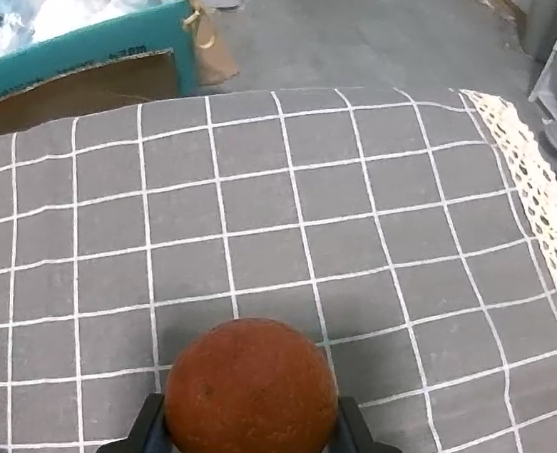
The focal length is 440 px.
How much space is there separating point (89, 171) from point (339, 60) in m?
0.821

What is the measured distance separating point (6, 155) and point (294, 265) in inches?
7.28

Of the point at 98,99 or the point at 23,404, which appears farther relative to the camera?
the point at 98,99

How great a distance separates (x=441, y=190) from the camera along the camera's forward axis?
23.5 centimetres

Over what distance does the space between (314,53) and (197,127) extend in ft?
2.607

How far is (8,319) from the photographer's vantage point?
0.649 ft

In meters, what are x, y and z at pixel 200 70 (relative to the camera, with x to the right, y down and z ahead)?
(-0.088, -0.185, 0.487)

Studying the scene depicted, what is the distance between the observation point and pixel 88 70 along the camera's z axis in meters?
0.398

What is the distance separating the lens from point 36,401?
6.97 inches

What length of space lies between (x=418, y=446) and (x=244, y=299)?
10.8 cm

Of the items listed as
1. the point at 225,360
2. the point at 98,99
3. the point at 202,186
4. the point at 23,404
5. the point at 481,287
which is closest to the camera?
the point at 225,360

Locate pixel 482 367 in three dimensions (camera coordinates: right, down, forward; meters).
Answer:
(0.096, 0.062, 0.182)

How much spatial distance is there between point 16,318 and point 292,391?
178 mm

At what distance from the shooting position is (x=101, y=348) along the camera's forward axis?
195 millimetres

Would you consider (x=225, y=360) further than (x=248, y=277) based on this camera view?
No

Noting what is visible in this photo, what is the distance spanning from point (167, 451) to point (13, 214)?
0.192 meters

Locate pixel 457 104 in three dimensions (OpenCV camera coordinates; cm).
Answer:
(11.4, -8.1, 26.0)

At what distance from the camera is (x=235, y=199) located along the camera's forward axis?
0.235m

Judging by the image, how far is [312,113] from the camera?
9.76 inches

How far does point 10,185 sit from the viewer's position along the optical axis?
8.94 inches

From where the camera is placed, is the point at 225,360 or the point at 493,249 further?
the point at 493,249

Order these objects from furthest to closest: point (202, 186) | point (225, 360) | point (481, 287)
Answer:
1. point (202, 186)
2. point (481, 287)
3. point (225, 360)

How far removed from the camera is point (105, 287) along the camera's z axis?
21.0 cm
